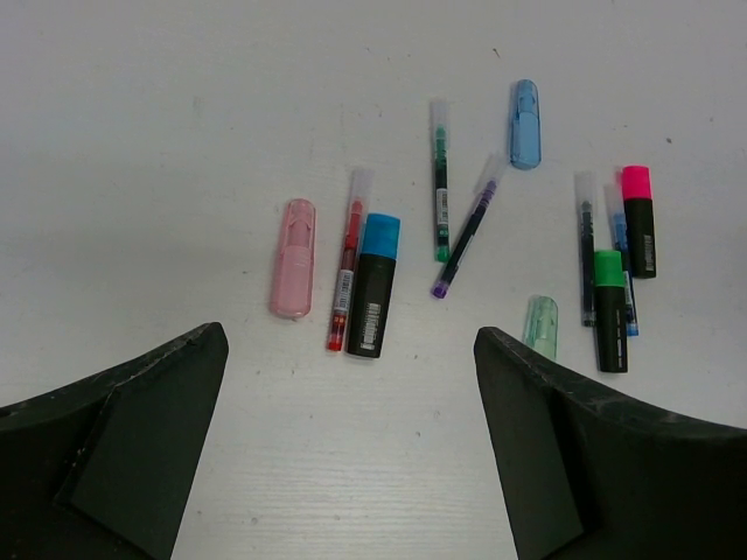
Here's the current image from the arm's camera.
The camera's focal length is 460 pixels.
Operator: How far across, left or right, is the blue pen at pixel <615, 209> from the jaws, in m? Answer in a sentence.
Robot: Measured sideways from the fingers, the position of the blue pen at pixel <615, 209> is 0.238m right.
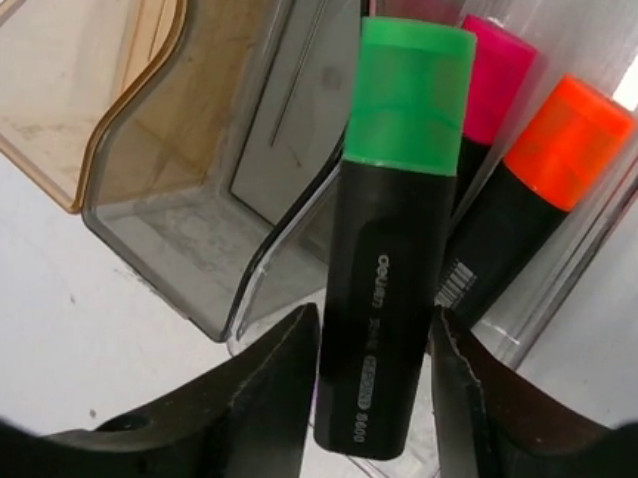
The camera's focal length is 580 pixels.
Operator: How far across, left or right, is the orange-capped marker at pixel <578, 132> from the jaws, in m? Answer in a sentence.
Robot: Measured sideways from the fingers, the position of the orange-capped marker at pixel <578, 132> is 0.057m right.
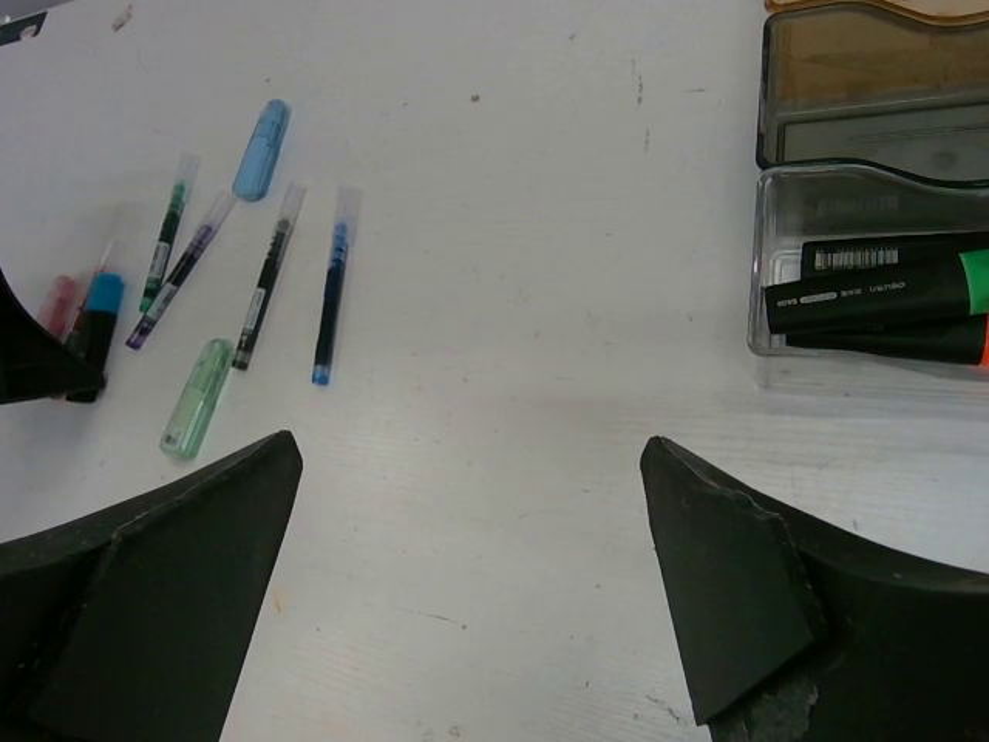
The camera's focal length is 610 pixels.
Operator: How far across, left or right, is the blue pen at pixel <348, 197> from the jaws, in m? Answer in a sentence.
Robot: Measured sideways from the fingers, the position of the blue pen at pixel <348, 197> is 0.099m left.
